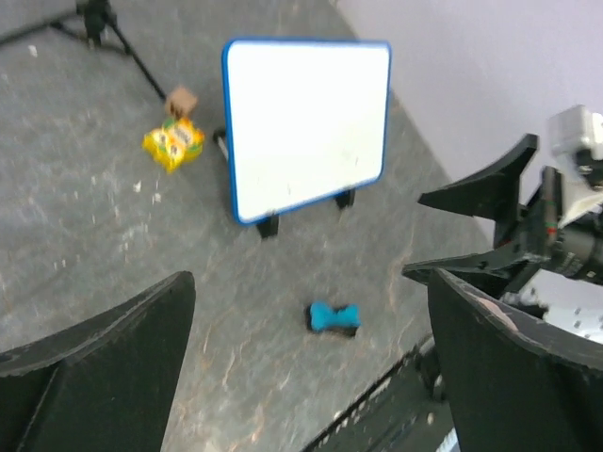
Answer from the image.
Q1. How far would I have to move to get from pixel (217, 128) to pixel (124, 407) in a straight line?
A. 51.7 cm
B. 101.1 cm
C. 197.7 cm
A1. A. 51.7 cm

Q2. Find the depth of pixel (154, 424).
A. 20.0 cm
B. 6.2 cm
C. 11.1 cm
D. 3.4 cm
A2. C. 11.1 cm

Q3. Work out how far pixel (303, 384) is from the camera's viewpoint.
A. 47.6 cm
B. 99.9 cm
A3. A. 47.6 cm

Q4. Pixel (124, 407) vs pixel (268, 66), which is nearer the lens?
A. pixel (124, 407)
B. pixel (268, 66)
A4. A. pixel (124, 407)

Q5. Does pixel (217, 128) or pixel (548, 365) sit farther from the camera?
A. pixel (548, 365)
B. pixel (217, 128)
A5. B. pixel (217, 128)

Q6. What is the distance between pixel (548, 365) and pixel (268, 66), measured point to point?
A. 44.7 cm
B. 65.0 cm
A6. A. 44.7 cm

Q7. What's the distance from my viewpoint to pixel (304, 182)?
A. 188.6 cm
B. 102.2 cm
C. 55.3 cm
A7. C. 55.3 cm

